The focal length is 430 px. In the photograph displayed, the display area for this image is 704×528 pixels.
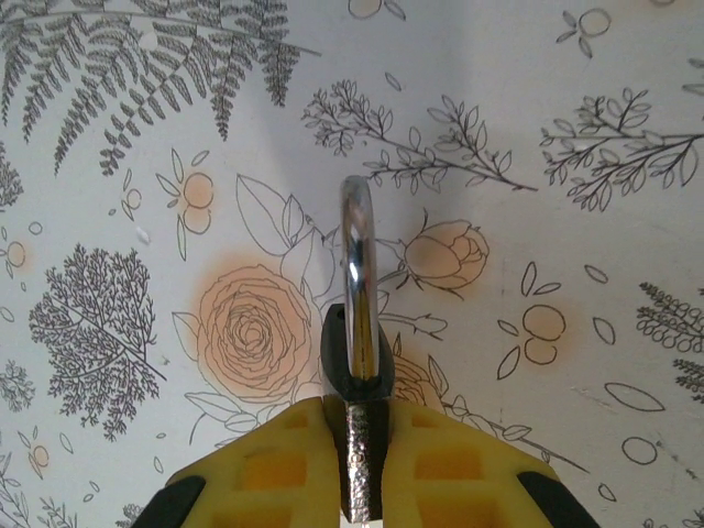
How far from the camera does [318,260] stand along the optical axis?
4.40 inches

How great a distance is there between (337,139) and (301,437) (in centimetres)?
7.1

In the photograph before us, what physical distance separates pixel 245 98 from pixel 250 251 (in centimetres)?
4.2

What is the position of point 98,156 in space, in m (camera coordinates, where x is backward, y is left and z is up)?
(-0.136, 0.082, 0.034)

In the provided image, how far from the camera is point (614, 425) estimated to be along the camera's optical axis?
91 millimetres

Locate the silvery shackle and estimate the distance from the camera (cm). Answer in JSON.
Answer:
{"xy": [358, 264], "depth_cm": 6.9}

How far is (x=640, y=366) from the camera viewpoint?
89 millimetres

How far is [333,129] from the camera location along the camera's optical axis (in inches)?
4.29

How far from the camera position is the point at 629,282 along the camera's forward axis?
8.9 cm

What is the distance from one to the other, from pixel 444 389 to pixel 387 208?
0.046m

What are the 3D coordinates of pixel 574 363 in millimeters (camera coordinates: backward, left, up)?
(-93, -48, -22)

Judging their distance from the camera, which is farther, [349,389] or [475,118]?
[475,118]

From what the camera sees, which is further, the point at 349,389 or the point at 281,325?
the point at 281,325

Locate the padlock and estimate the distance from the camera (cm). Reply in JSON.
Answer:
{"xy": [353, 358], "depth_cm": 7.5}

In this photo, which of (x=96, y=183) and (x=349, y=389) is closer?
(x=349, y=389)

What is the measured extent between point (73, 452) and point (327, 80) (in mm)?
147

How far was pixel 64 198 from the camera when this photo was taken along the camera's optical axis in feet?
0.464

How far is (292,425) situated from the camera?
0.081m

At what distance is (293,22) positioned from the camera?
11.1 cm
